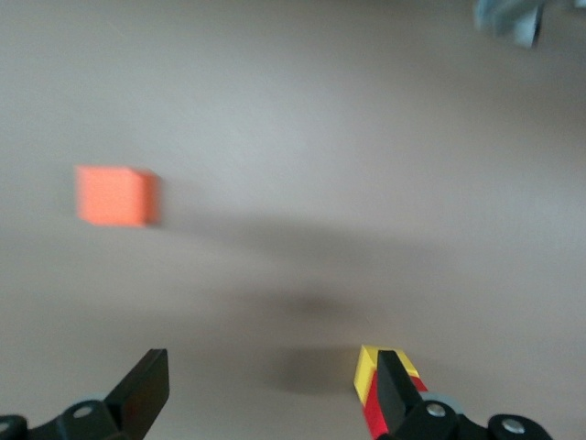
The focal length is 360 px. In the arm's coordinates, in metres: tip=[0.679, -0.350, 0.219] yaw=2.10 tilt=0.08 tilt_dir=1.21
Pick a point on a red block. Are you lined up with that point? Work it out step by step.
Red block: pixel (374, 419)
Where the gripper would land: (275, 249)
Gap right in the picture ≈ 0.088 m
Gap up in the picture ≈ -0.144 m
Picture right, in the arm's axes = (cos(yaw), sin(yaw)) = (cos(2.10), sin(2.10)) = (-0.505, 0.863)
Picture up, in the arm's axes = (-sin(yaw), cos(yaw)) = (-0.863, -0.505)
Move = gap right × picture right + gap up × picture up = 0.088 × (-0.505, 0.863) + (-0.144) × (-0.863, -0.505) = (0.080, 0.149) m
New position = tip + move = (0.679, -0.350) + (0.080, 0.149) = (0.759, -0.201) m
Distance to move = √(0.080² + 0.149²) = 0.169 m
Lined up (within 0.02 m)? 0.169 ≥ 0.02, so no
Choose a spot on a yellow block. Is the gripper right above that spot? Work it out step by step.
Yellow block: pixel (365, 366)
Where the gripper would land: (275, 249)
Gap right in the picture ≈ 0.096 m
Gap up in the picture ≈ -0.128 m
Picture right, in the arm's axes = (cos(yaw), sin(yaw)) = (cos(2.10), sin(2.10)) = (-0.505, 0.863)
Picture up, in the arm's axes = (-sin(yaw), cos(yaw)) = (-0.863, -0.505)
Move = gap right × picture right + gap up × picture up = 0.096 × (-0.505, 0.863) + (-0.128) × (-0.863, -0.505) = (0.062, 0.147) m
New position = tip + move = (0.679, -0.350) + (0.062, 0.147) = (0.741, -0.203) m
Distance to move = √(0.062² + 0.147²) = 0.160 m
Lined up (within 0.02 m)? 0.160 ≥ 0.02, so no
